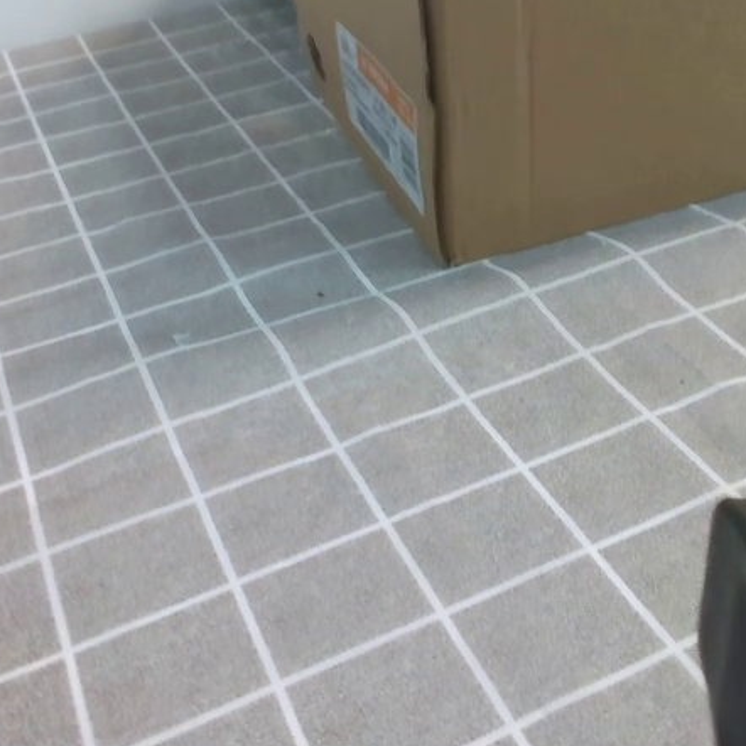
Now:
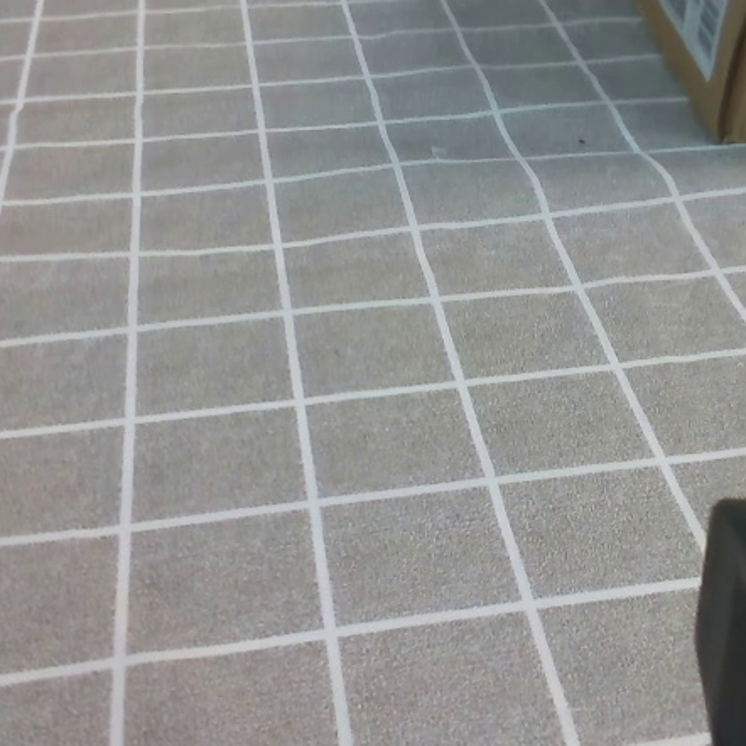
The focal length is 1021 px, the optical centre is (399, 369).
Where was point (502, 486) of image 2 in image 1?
[288, 689]
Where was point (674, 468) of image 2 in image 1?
[454, 618]
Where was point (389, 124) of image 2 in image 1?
[129, 318]
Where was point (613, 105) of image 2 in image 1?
[345, 251]
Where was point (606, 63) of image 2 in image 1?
[333, 209]
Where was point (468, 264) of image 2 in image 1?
[226, 450]
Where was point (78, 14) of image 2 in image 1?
out of view
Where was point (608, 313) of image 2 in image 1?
[369, 468]
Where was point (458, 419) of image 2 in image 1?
[236, 625]
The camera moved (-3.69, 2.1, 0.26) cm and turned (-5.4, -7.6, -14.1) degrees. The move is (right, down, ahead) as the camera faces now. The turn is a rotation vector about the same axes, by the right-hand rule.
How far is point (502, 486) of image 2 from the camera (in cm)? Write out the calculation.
In image 1: (288, 689)
Lens distortion: small
Without the rotation = (288, 689) rotated by (5.4, 7.6, 14.1) degrees = (363, 565)
Disparity in x = 363 − 502 = -139 px
Pixels from centre = 363 − 399 = -36 px
Depth = (focal length × move right − pixels from centre × move ahead) ÷ disparity = (1021 × (-3.69) − (-36) × 0.26) ÷ (-139) = (-3767.49 − (-9.36)) ÷ (-139) = -3758.13 ÷ (-139) = 27.0 cm
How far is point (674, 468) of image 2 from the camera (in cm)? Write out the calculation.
In image 1: (454, 618)
Lens distortion: small
Without the rotation = (454, 618) rotated by (5.4, 7.6, 14.1) degrees = (537, 544)
Disparity in x = 537 − 674 = -137 px
Pixels from centre = 537 − 399 = 138 px
Depth = (focal length × move right − pixels from centre × move ahead) ÷ disparity = (1021 × (-3.69) − 138 × 0.26) ÷ (-137) = (-3767.49 − 35.88) ÷ (-137) = -3803.37 ÷ (-137) = 27.8 cm
